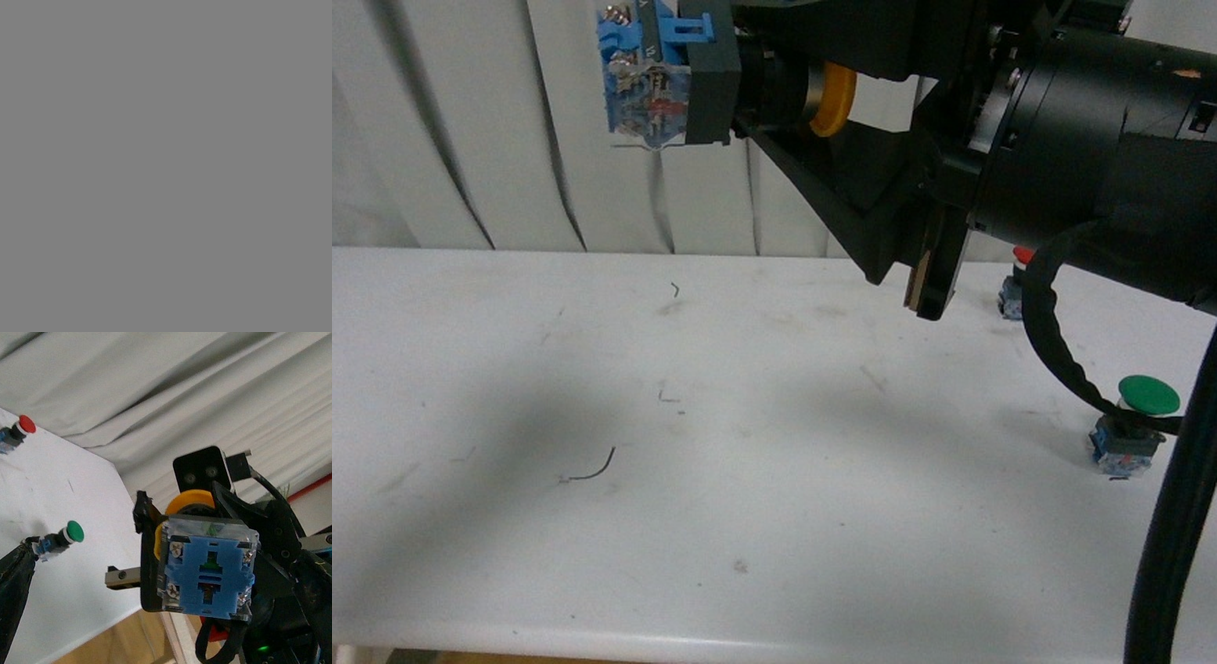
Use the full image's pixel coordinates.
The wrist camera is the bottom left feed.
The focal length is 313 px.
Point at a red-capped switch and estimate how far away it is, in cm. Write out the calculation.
Pixel: (13, 434)
Endpoints: (6, 427), (20, 443)
Apparent span = √((20 − 6)² + (443 − 427)²) = 21 px
Physical span ≈ 3.7 cm
Distance from the camera = focal length × physical span / apparent span = 313 × 3.7 / 21 = 55.1 cm
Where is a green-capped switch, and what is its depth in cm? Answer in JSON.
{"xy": [58, 540], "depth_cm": 49.3}
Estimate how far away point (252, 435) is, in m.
1.23
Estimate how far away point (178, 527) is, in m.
0.12
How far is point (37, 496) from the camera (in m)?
0.59
